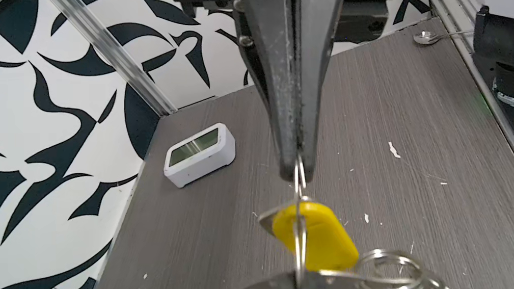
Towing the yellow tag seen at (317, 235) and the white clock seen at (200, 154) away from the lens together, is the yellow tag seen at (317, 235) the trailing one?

Yes

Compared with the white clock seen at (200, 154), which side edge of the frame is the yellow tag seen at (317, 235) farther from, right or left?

Left

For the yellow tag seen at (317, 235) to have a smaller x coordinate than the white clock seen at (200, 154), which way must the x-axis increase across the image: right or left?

Left

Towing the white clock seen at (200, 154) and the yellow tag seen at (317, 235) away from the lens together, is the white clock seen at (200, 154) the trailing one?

No

